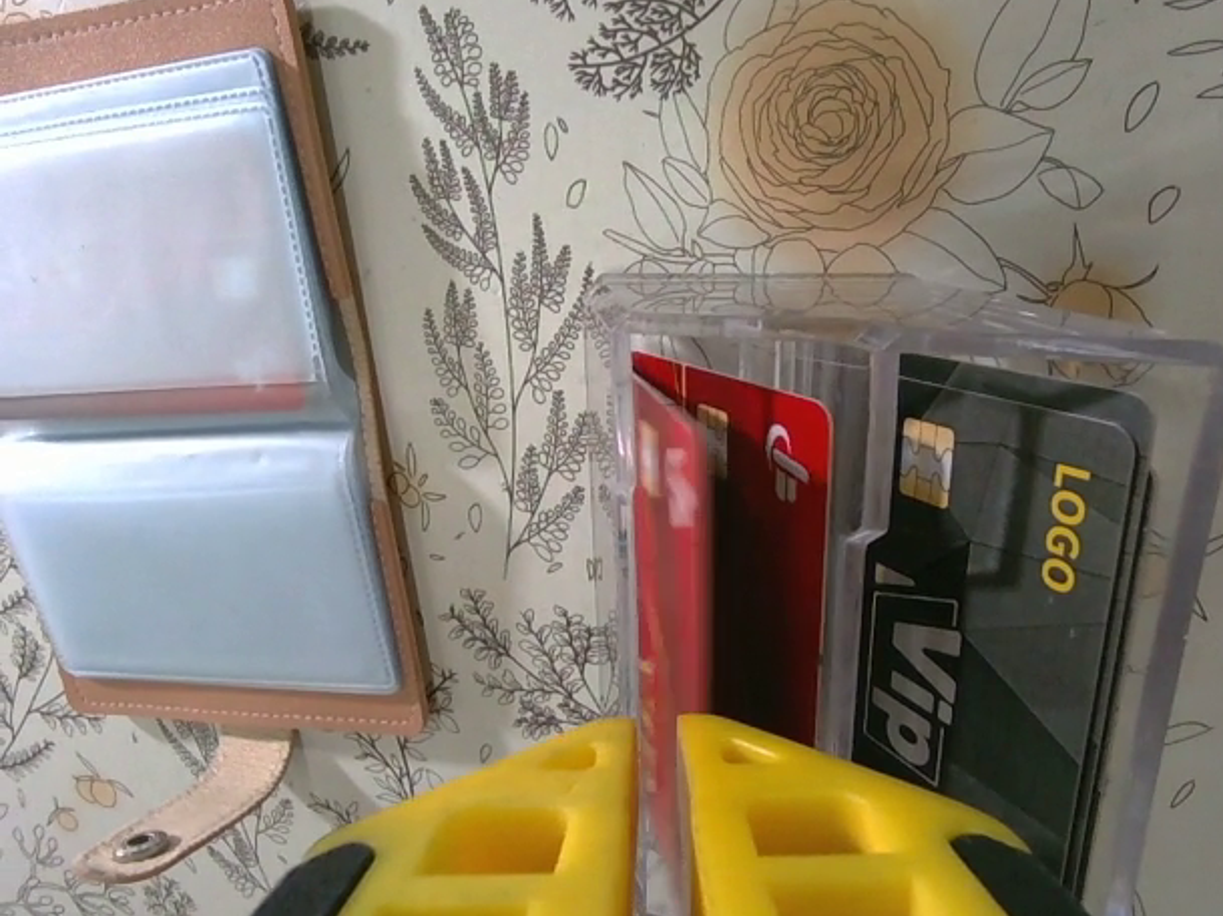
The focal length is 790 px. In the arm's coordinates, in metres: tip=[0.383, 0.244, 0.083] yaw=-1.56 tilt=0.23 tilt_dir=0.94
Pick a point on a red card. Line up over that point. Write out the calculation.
Red card: pixel (786, 555)
Spot straight below the gripper: (685, 650)
Error right in the picture ≈ 0.013 m
Error up in the picture ≈ 0.015 m
Picture right, in the arm's axes = (cos(yaw), sin(yaw)) = (cos(-1.56), sin(-1.56)) = (0.011, -1.000)
Picture up, in the arm's axes = (-sin(yaw), cos(yaw)) = (1.000, 0.011)
Move = error right · picture right + error up · picture up = 0.013 · (0.011, -1.000) + 0.015 · (1.000, 0.011) = (0.015, -0.013) m
Target = tip + move = (0.383, 0.244) + (0.015, -0.013) = (0.398, 0.231) m
Length of the move = √(0.015² + (-0.013)²) = 0.01985 m
Lined up before moving (within 0.02 m)? 0.01985 < 0.02, so yes
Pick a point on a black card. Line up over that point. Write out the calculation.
Black card: pixel (1005, 615)
Spot straight below the gripper: (685, 650)
Error right in the picture ≈ 0.041 m
Error up in the picture ≈ 0.013 m
Picture right, in the arm's axes = (cos(yaw), sin(yaw)) = (cos(-1.56), sin(-1.56)) = (0.011, -1.000)
Picture up, in the arm's axes = (-sin(yaw), cos(yaw)) = (1.000, 0.011)
Move = error right · picture right + error up · picture up = 0.041 · (0.011, -1.000) + 0.013 · (1.000, 0.011) = (0.013, -0.041) m
Target = tip + move = (0.383, 0.244) + (0.013, -0.041) = (0.396, 0.203) m
Length of the move = √(0.013² + (-0.041)²) = 0.043 m
Lined up before moving (within 0.02 m)? 0.043 ≥ 0.02, so no
